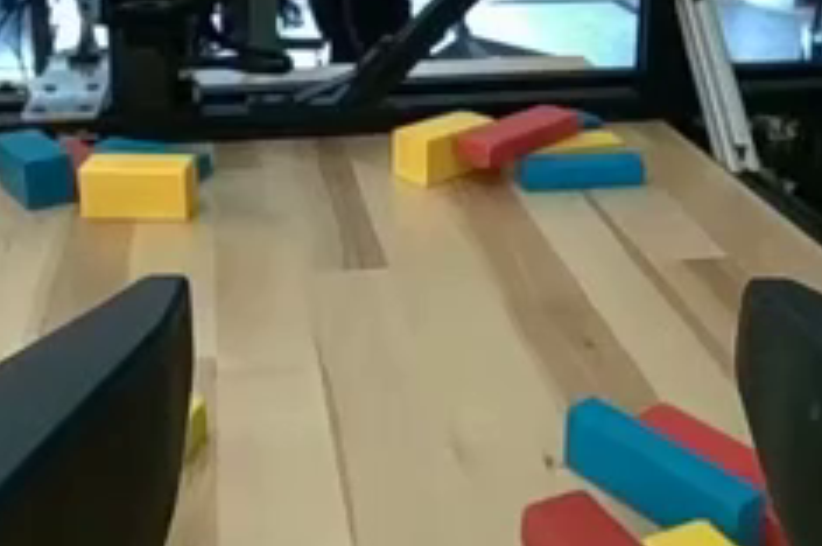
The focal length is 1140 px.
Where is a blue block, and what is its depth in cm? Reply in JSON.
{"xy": [652, 474], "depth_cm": 37.7}
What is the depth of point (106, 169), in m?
0.631
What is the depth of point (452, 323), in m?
0.509
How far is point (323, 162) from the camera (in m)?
0.714
